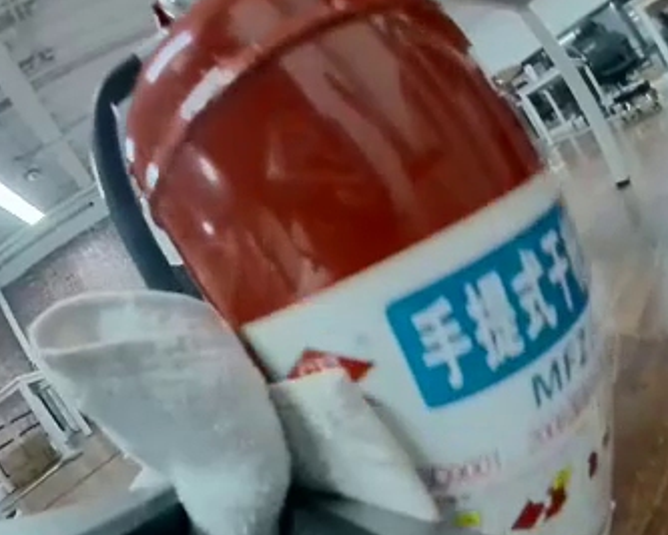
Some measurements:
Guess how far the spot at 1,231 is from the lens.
about 249.8 centimeters
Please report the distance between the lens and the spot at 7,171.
about 204.3 centimeters
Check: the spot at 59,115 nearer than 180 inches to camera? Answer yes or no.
yes
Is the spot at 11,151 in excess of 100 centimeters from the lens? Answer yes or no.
yes
